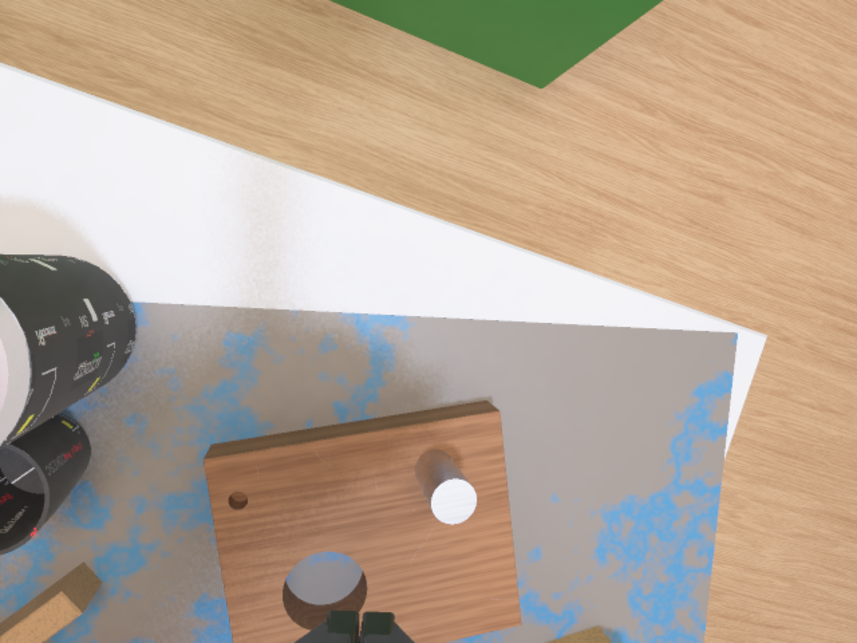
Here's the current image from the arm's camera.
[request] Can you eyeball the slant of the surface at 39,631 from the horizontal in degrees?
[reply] roughly 0°
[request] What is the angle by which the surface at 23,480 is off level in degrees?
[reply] roughly 1°
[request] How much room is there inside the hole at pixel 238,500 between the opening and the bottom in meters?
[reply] roughly 0.01 meters
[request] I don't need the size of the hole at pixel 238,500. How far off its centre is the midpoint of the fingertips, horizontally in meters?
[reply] roughly 0.05 meters
